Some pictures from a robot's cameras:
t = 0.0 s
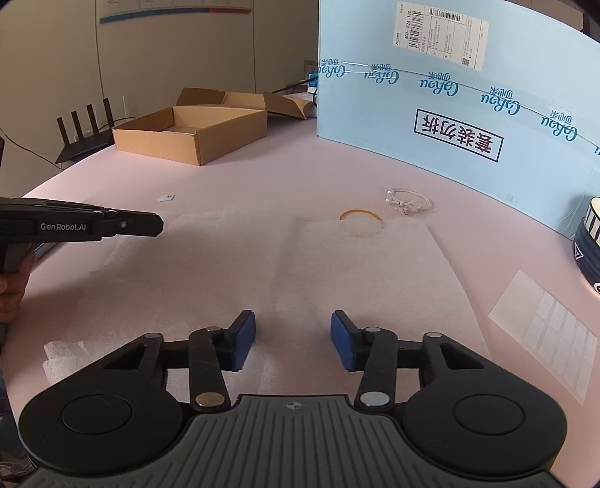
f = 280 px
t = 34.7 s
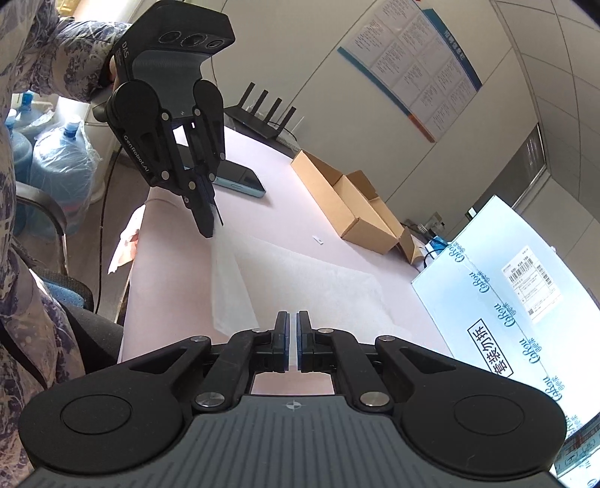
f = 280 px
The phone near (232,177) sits 388 millimeters from the camera.
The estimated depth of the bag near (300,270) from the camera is 339 millimeters.
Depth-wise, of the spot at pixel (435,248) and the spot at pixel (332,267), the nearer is the spot at pixel (332,267).
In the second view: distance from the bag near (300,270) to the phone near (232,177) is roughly 169 millimeters
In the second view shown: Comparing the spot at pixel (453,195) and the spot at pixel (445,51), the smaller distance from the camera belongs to the spot at pixel (445,51).
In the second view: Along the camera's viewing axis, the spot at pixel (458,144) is 2044 millimeters out.
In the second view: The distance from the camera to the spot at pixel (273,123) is 1488 millimeters.
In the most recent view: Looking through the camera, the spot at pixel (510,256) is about 406 millimeters away.
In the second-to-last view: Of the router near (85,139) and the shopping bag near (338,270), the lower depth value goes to the shopping bag.
